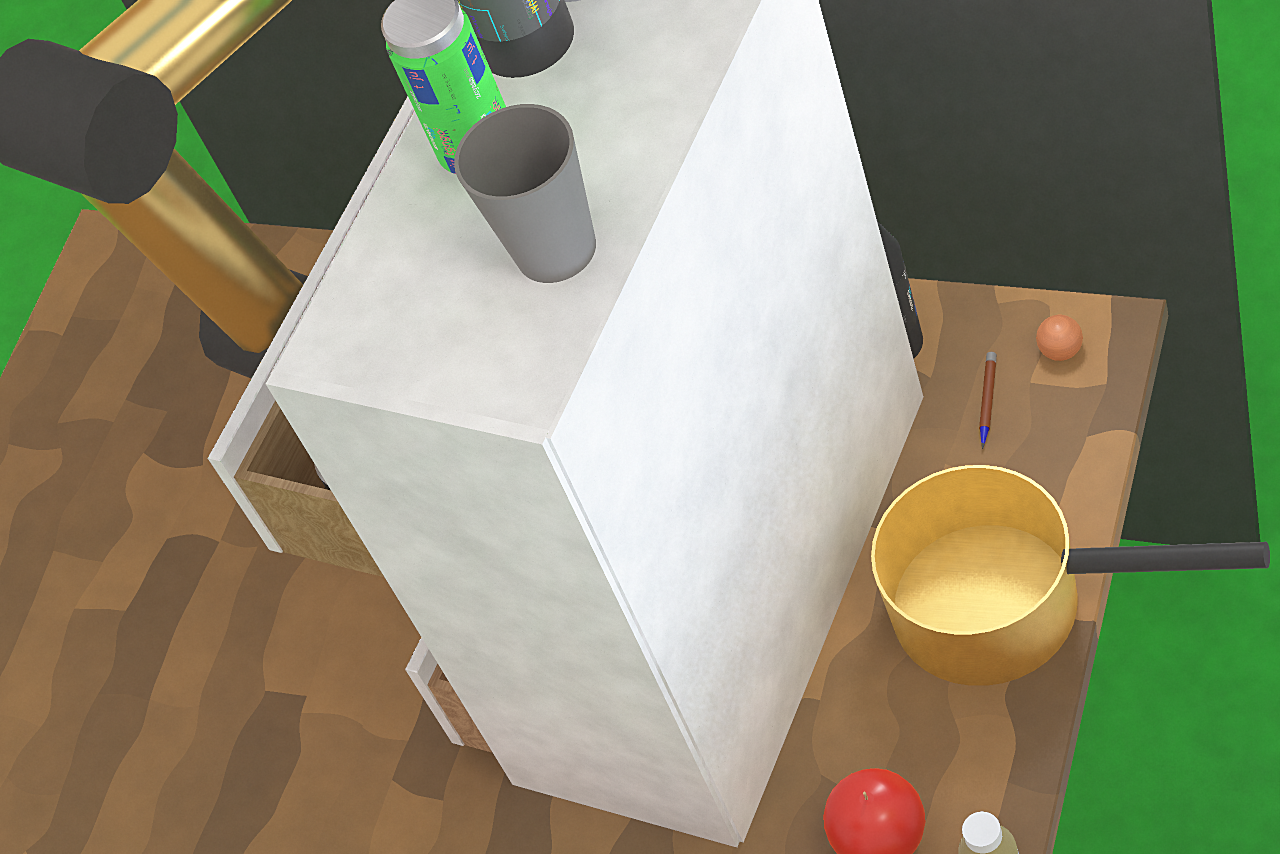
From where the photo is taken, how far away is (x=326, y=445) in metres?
1.86

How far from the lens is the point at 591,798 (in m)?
2.27

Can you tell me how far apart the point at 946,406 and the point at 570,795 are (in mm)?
511

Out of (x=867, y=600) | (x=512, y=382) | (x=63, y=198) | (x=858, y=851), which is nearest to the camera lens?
(x=512, y=382)

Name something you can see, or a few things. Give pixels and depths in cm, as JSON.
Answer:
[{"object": "ball", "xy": [1059, 337], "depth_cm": 240.0}, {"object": "pot", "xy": [1001, 572], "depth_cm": 231.4}]

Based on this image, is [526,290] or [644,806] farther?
[644,806]

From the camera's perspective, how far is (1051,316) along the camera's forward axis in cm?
241.8

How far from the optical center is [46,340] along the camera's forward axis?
2757 mm

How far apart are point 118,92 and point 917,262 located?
1.10 metres

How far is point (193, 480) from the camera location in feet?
8.53

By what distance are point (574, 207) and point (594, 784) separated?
0.66m

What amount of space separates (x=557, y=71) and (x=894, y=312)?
51.9 cm

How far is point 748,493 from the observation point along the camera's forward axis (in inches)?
81.97

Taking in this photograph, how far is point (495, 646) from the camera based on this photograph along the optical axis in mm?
2060

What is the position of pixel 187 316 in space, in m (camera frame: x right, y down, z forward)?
(-0.474, -0.116, 2.728)

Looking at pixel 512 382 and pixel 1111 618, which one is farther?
pixel 1111 618

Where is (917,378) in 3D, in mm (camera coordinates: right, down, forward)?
(258, -45, 2419)

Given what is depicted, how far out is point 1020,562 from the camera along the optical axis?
231.6 centimetres
